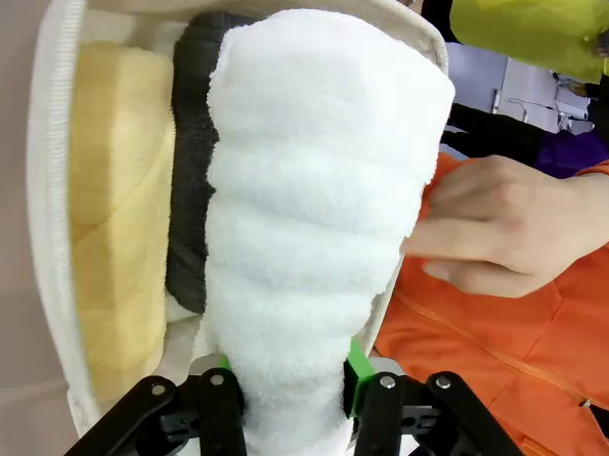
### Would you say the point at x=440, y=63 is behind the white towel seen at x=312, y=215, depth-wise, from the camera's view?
yes

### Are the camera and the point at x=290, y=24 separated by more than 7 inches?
no

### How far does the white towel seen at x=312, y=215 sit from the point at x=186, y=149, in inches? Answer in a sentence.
A straight line from the point at x=186, y=149 to the white towel seen at x=312, y=215 would be 5.6 inches long.

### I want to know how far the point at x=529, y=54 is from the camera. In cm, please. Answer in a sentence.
From where the picture was taken, the point at x=529, y=54 is about 110.9 centimetres away.

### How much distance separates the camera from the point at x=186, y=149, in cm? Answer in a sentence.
The point at x=186, y=149 has a depth from the camera of 21.0 centimetres.

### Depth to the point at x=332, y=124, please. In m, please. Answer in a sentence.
The depth of the point at x=332, y=124 is 0.090 metres.

